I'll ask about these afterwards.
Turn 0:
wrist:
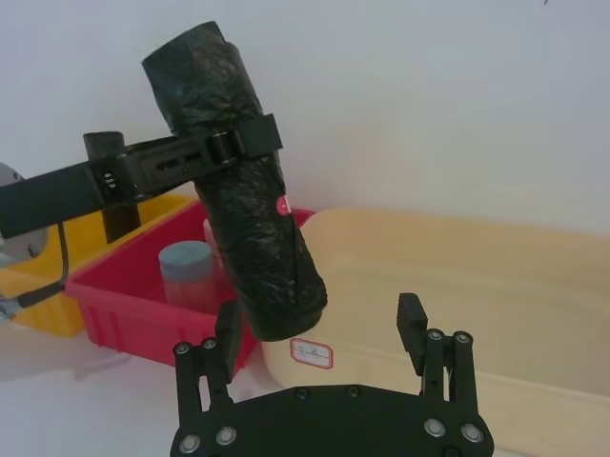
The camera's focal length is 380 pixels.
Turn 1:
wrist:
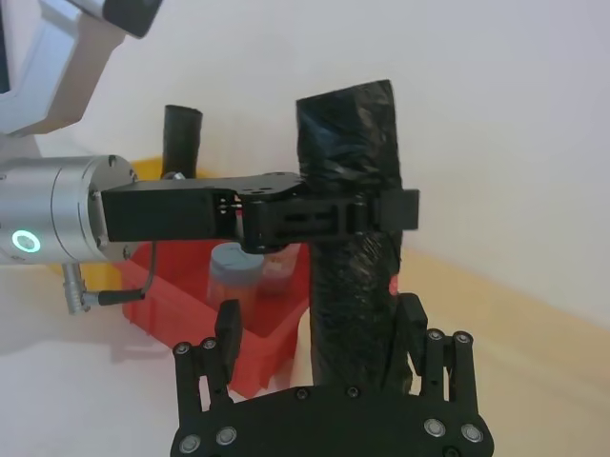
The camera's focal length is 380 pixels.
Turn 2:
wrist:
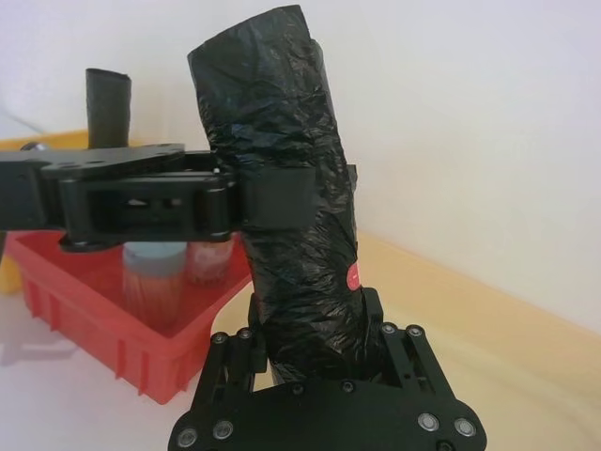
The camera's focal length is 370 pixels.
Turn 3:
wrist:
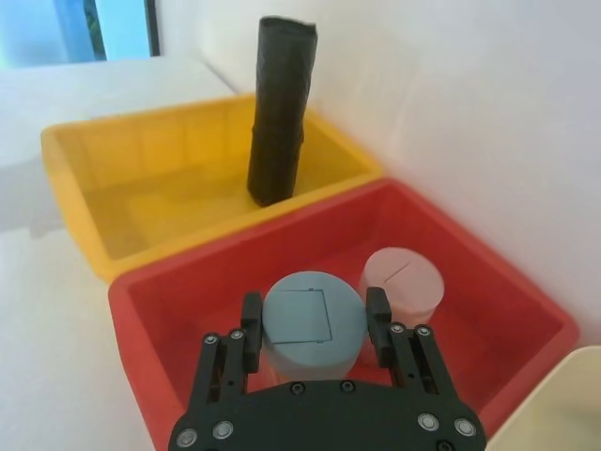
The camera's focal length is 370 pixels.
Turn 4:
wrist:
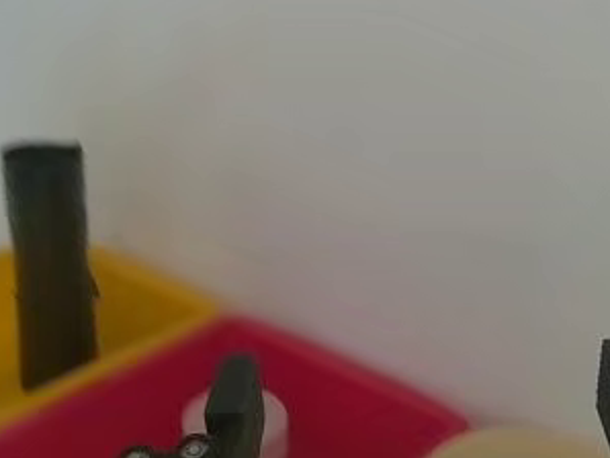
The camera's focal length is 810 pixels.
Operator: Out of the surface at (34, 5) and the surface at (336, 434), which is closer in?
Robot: the surface at (336, 434)
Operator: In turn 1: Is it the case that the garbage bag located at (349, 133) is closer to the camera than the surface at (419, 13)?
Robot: yep
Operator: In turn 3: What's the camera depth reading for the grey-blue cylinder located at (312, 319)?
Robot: 18 centimeters
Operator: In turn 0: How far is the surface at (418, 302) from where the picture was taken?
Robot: 17 centimeters
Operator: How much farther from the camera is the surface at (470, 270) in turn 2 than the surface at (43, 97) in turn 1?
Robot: 22 centimeters
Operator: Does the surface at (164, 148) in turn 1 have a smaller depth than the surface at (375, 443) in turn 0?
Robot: nope
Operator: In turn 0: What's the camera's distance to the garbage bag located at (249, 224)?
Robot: 19 centimeters
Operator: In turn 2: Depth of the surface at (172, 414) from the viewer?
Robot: 26 centimeters
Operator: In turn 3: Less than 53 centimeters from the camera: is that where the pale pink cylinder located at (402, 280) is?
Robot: yep
